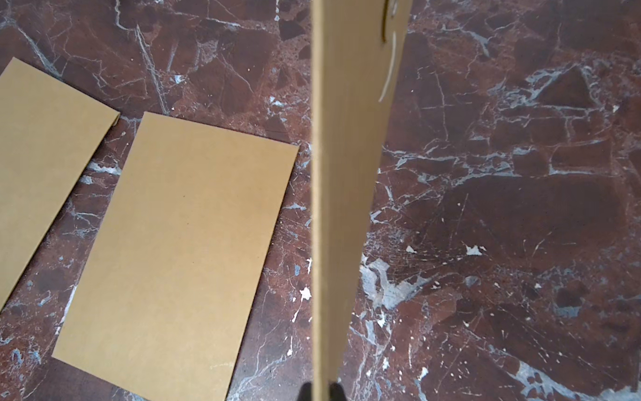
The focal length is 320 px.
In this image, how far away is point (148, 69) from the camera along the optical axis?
35.2 cm

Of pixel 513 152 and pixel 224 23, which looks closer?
pixel 513 152

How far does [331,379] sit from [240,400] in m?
0.216

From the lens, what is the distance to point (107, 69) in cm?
36.0

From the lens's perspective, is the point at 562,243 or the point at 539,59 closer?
the point at 562,243

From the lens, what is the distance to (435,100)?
0.297 metres

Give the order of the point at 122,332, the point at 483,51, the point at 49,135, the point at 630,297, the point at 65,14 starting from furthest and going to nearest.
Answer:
the point at 65,14
the point at 49,135
the point at 483,51
the point at 122,332
the point at 630,297

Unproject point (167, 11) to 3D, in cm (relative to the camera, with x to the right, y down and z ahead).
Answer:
(-17.4, -19.9, 36.9)

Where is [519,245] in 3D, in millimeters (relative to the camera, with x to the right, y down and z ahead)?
(161, 35, 256)

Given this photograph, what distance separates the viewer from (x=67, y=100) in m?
0.351

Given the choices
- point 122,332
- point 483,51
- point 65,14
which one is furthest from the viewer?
point 65,14

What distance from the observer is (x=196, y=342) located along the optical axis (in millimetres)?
267

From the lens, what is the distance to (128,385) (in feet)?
0.876

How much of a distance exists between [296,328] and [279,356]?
0.025 meters

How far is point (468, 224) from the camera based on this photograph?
26.5 cm

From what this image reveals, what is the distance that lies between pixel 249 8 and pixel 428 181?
0.259 meters

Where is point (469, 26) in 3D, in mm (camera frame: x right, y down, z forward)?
(143, -155, 311)

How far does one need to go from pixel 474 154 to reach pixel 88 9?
0.462m

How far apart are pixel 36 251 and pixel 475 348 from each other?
416 mm

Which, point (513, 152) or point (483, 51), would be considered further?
point (483, 51)

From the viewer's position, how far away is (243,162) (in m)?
0.303

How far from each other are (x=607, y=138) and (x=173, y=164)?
0.387 metres

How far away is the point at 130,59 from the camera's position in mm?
359
